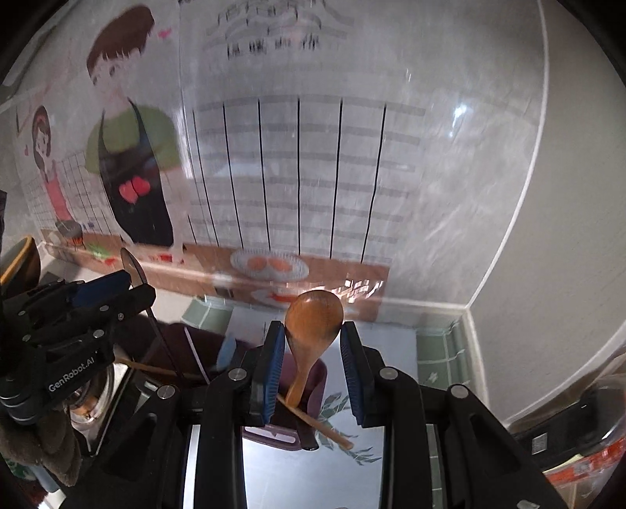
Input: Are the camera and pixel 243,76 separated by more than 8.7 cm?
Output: Yes
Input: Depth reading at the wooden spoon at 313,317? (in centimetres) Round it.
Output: 12 cm, roughly.
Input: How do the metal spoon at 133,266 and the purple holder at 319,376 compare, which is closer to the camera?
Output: Pretty sure it's the metal spoon.
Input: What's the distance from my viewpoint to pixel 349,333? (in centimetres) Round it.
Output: Somewhere near 11 cm.
